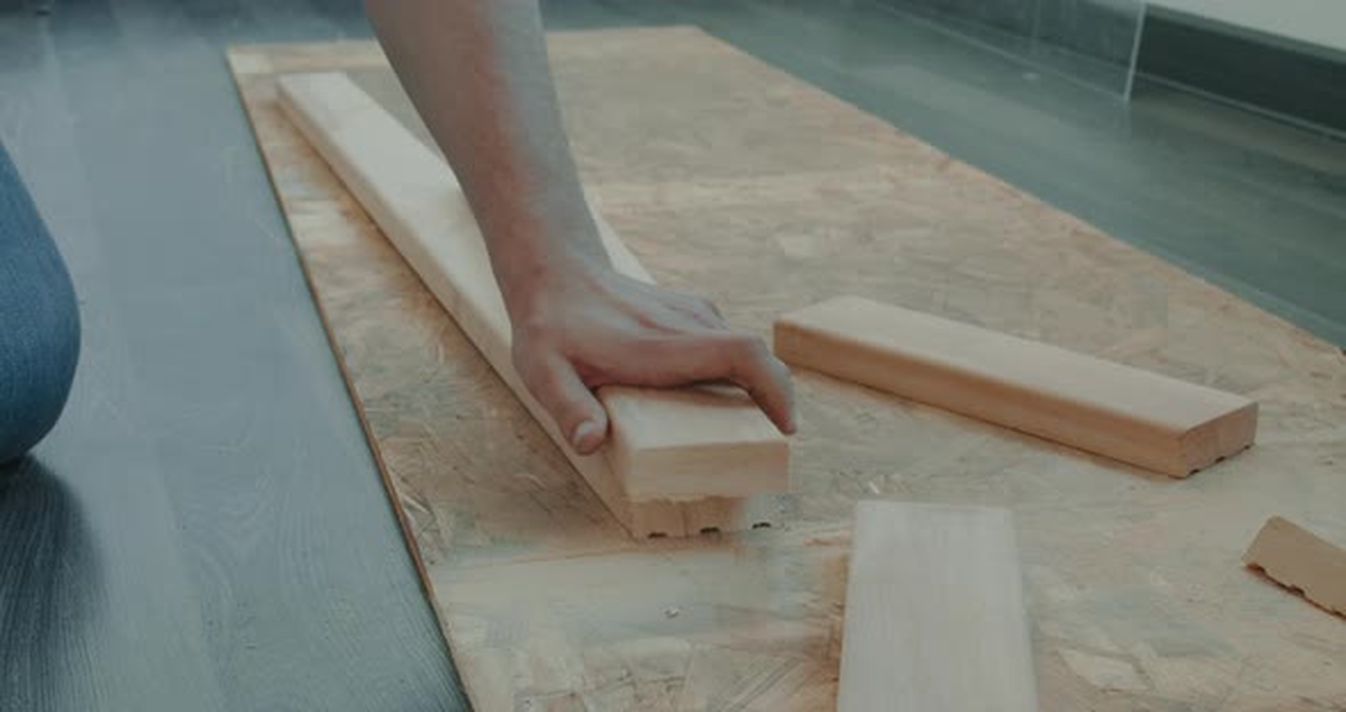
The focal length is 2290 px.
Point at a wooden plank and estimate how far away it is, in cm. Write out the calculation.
Position in the image: (468, 288)
Opposite edges: (281, 78), (751, 521)
Size in the image = sqrt((751 - 281)^2 + (521 - 78)^2) = 646 px
Physical size: about 33.3 cm
Distance = focal length * physical size / size in the image = 2290 * 33.3 / 646 = 118.0 cm
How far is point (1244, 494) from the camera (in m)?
1.063
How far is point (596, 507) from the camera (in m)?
1.039
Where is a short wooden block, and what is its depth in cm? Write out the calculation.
Position in the image: (1023, 384)
Opposite edges: (776, 325), (1251, 443)
Size in the image = sqrt((1251 - 776)^2 + (443 - 325)^2) = 489 px
Physical size: about 24.0 cm
Distance = focal length * physical size / size in the image = 2290 * 24.0 / 489 = 112.4 cm
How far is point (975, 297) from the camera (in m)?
1.310
